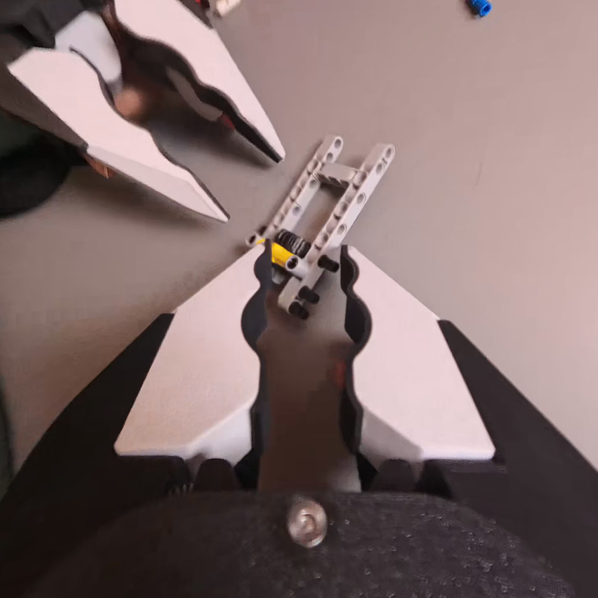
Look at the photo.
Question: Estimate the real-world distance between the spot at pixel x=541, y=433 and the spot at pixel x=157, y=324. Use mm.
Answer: Roughly 89 mm.

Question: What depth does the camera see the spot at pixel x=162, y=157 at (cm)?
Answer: 15 cm or so.

